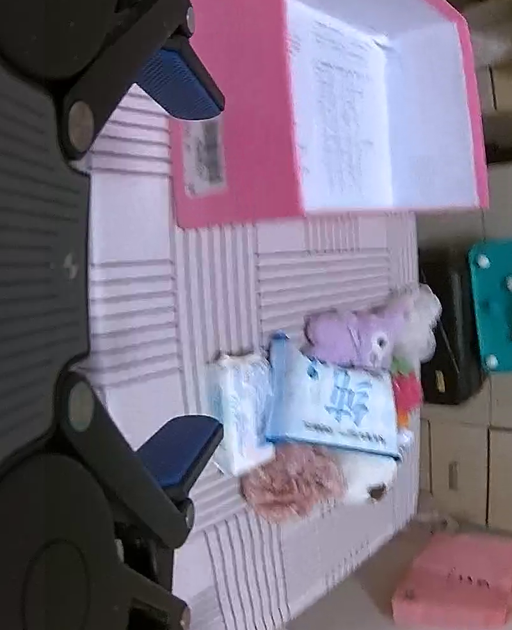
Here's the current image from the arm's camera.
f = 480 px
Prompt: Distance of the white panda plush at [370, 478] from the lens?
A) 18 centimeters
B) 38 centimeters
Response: B) 38 centimeters

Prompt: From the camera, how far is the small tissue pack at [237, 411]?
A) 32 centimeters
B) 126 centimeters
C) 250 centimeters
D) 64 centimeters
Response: A) 32 centimeters

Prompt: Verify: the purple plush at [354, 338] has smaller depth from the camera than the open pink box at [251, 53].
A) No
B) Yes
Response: A) No

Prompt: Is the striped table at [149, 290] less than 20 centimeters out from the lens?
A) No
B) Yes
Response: A) No

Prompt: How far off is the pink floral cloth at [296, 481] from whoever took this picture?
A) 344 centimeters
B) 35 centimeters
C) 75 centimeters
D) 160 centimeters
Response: B) 35 centimeters

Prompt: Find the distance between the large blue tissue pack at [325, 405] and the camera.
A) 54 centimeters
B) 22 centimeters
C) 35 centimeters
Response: C) 35 centimeters

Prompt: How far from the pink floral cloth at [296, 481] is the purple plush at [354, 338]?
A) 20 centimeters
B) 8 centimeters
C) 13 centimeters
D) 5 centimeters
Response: C) 13 centimeters

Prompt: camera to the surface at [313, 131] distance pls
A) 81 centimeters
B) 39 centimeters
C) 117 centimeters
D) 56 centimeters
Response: B) 39 centimeters

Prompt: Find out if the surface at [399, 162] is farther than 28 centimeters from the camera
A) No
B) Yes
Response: B) Yes

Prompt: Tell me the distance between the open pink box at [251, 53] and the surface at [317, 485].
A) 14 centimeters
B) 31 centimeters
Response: B) 31 centimeters

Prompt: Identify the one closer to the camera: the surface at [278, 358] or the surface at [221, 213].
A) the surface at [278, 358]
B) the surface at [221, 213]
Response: B) the surface at [221, 213]

